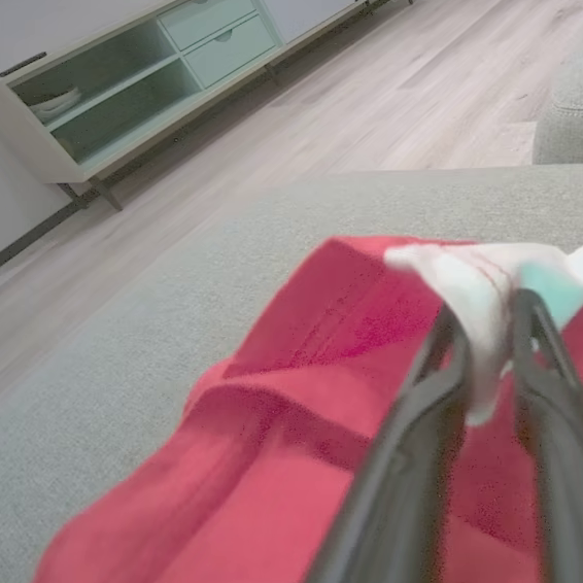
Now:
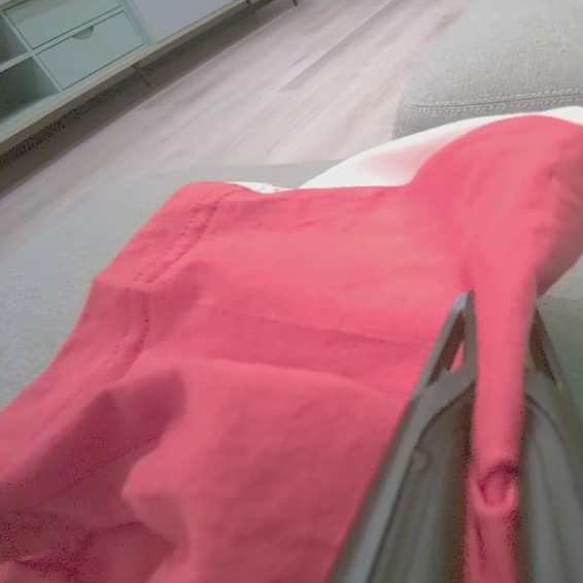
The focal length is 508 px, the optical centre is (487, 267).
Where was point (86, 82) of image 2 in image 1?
[225, 81]
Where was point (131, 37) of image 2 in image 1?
[264, 39]
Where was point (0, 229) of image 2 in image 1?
[151, 214]
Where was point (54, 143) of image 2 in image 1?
[196, 137]
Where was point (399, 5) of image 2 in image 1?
[513, 0]
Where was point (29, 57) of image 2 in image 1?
[177, 58]
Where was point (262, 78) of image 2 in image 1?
[380, 76]
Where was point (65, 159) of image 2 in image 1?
[206, 152]
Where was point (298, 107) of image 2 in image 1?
[415, 105]
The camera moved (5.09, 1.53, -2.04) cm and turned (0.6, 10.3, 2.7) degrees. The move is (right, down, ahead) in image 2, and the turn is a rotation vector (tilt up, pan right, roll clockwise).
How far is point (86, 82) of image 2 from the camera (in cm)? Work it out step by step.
In image 1: (225, 81)
Lens distortion: too large to triangulate
Estimated depth ≈ 183.0 cm
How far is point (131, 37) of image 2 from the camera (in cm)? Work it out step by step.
In image 1: (264, 39)
Lens distortion: too large to triangulate
Estimated depth ≈ 198.6 cm
